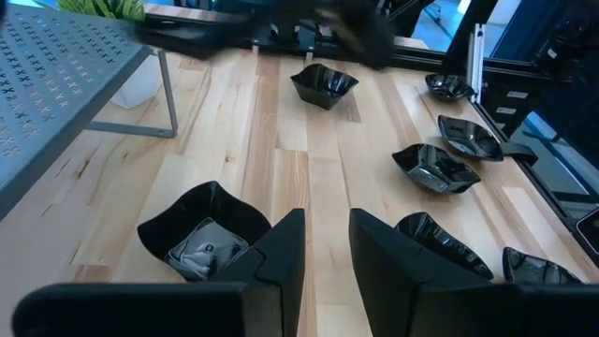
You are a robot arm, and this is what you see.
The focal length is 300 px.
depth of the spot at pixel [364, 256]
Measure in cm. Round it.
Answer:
9
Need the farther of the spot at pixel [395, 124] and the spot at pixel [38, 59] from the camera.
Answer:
spot at pixel [395, 124]
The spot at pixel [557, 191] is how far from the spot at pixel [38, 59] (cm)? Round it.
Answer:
222
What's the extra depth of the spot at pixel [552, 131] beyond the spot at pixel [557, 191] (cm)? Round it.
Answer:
38
